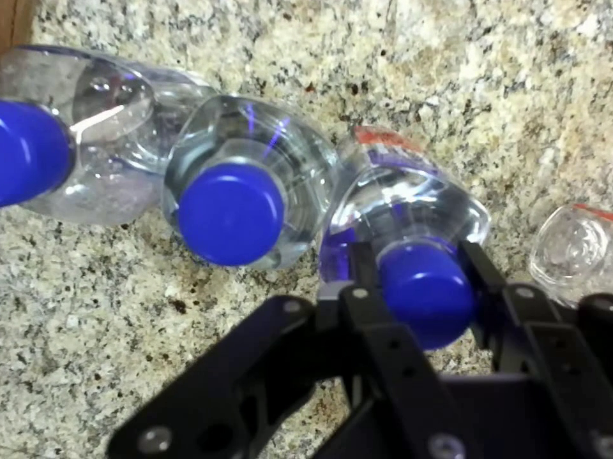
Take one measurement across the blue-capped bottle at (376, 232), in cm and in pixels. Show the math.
Physical size ≈ 5.3 cm
Endpoints: (324, 219), (456, 252)
Apparent size = sqrt((456 - 324)^2 + (252 - 219)^2) = 136 px
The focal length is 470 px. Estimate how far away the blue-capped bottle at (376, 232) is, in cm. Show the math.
Distance = focal length * physical size / apparent size = 470 * 5.3 / 136 = 18.3 cm
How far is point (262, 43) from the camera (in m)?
0.288
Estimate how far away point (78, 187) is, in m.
0.161
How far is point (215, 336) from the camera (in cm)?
34.1
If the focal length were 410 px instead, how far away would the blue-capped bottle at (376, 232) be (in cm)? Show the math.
Distance = focal length * physical size / apparent size = 410 * 5.3 / 136 = 16.0 cm
